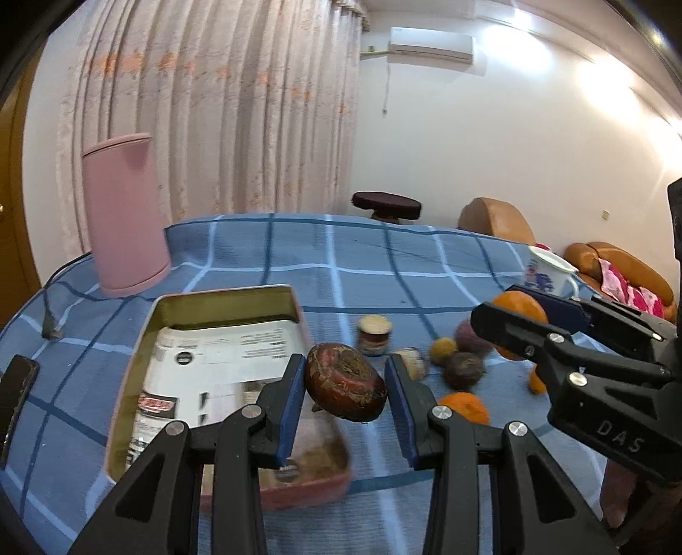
Question: How much is the distance from the surface at (283,126) to the surface at (165,106)? Use feet. A rough figure will do. Digits only.
Answer: 3

Question: From the camera's viewpoint, is the surface at (428,262) closer in than the surface at (283,126)?
Answer: yes

Question: How far back from the lens is the surface at (165,106)? Use feet. A rough figure will do. Digits only.
Answer: 2

Question: Estimate how far from the lens the surface at (521,160) is. Use feet. A rough figure will do. Digits only.
Answer: 6

Question: what is distance of the surface at (350,138) to the camera
Use feet. A rough figure will do. Digits only.
Answer: 7

Question: Could you tell me how far apart the surface at (350,138) and the surface at (330,139) really are? Use feet. A rough figure will do. Digits only.
Answer: 1

Question: Between the surface at (428,262) and the surface at (521,160), what's the distance? Use feet. A rough figure will do. Digits only.
Answer: 8

